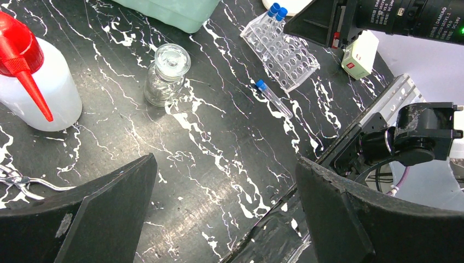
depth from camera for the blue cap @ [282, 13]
It's roughly 34.7 centimeters from the lens.
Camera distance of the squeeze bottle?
Around 15.2 centimeters.
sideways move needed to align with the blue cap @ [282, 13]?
8.3 centimeters to the right.
